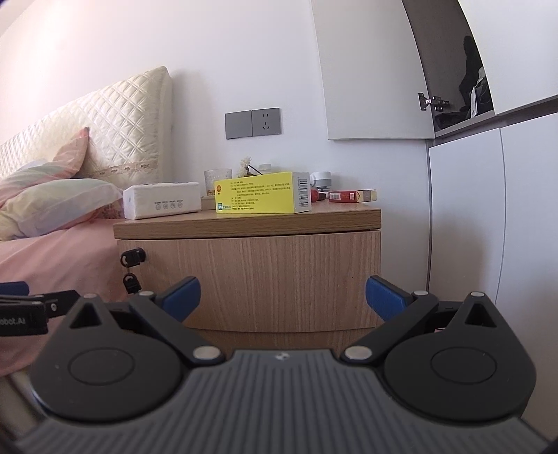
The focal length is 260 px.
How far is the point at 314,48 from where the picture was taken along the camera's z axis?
70.7cm

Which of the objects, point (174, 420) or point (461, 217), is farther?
point (461, 217)

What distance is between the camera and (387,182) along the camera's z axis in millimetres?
738

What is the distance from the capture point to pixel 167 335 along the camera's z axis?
0.06m

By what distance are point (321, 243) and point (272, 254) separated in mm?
63

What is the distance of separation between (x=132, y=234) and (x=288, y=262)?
0.24 metres

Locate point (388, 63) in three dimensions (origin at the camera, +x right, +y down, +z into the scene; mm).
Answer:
(333, -479, 667)

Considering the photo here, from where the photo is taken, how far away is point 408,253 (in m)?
0.76

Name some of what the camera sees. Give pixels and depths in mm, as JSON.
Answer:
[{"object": "white tissue pack", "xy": [161, 199], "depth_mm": 414}, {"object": "red pack", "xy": [350, 196], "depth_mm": 447}, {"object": "upright yellow box", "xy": [259, 193], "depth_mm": 347}]

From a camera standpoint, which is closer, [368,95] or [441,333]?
[441,333]

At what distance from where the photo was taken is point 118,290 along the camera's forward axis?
1.394 feet

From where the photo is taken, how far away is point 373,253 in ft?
1.03

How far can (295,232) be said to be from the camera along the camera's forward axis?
31.9cm

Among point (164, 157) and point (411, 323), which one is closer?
point (411, 323)

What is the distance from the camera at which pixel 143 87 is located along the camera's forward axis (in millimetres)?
654

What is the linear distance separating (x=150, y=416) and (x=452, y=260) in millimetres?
753

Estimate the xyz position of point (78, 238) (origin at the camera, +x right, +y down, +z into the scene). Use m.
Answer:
(-0.391, 0.042, 0.383)

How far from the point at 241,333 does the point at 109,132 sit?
0.72m
